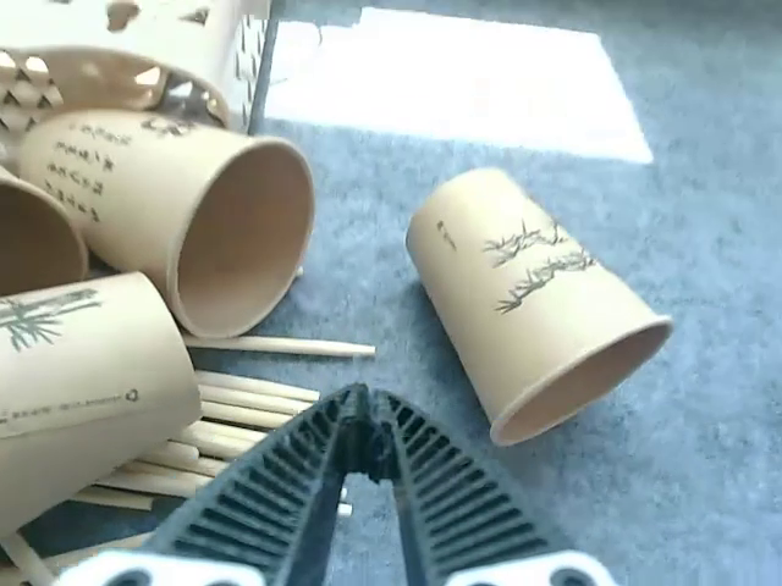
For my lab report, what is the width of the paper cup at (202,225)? Maybe 2.3 inches.
